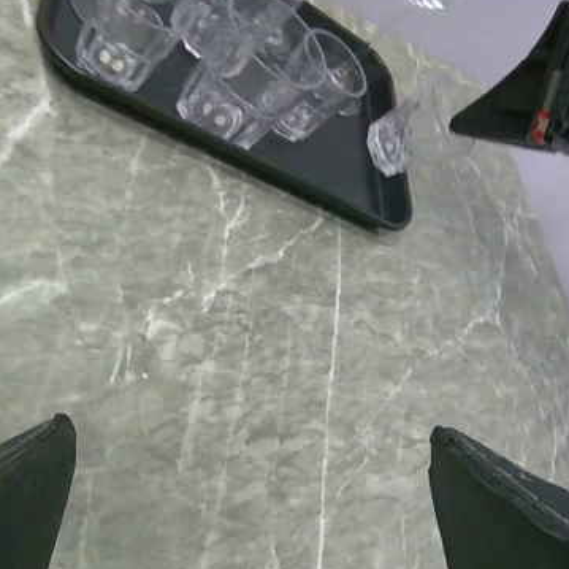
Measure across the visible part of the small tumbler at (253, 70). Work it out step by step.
True span ≈ 8.7 cm
Endpoints: (212, 49), (305, 98)
Apparent span = √((305 - 212)² + (98 - 49)²) = 105 px
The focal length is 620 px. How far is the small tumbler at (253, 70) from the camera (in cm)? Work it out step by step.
Depth = focal length × true span / apparent span = 620 × 8.7 / 105 = 51.4 cm
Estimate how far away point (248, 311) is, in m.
0.438
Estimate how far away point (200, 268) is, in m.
0.426
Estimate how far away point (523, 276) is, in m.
0.714
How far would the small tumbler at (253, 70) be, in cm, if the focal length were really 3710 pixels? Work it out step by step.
Depth = focal length × true span / apparent span = 3710 × 8.7 / 105 = 307.4 cm
